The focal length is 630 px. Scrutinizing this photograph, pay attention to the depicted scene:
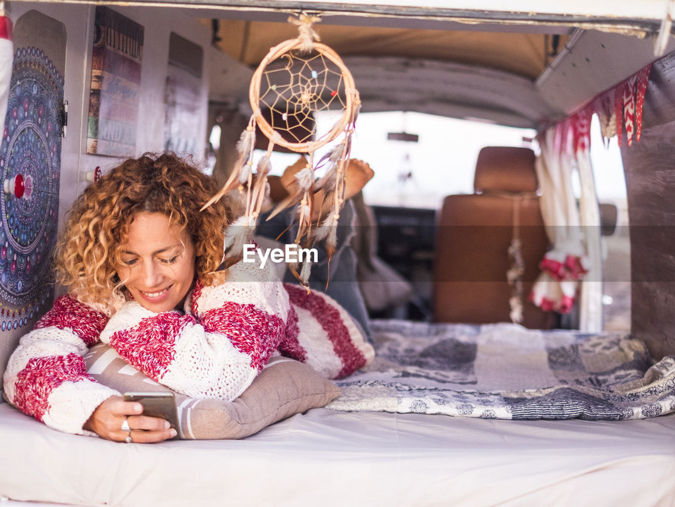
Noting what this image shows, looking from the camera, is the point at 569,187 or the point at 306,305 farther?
the point at 569,187

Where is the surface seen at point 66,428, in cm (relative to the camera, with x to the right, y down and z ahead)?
(-72, 46, 167)

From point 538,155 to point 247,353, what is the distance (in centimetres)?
280

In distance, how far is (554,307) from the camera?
3878 millimetres

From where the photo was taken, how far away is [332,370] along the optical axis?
2.47 meters

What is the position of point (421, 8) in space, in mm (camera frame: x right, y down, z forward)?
(199, -584, 1505)

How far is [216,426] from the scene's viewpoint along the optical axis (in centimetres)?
168

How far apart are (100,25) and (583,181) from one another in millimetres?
2829

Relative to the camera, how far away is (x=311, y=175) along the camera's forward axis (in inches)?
62.6

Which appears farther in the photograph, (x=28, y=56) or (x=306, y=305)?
(x=306, y=305)

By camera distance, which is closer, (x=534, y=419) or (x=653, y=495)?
(x=653, y=495)

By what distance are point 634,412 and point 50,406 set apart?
1.72 m

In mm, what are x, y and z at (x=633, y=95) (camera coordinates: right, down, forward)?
(1192, -635, 2542)

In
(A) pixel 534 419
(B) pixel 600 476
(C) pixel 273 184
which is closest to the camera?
(B) pixel 600 476

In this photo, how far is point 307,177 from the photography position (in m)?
1.57

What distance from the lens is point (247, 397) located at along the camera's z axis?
6.08ft

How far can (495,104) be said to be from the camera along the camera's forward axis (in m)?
4.25

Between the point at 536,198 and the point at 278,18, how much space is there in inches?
77.4

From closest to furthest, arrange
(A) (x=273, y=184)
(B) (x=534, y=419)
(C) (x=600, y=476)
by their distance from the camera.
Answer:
(C) (x=600, y=476) → (B) (x=534, y=419) → (A) (x=273, y=184)

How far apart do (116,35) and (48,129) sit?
0.59 metres

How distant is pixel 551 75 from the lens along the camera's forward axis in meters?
3.45

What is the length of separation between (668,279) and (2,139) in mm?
2505

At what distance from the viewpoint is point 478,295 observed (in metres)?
4.04
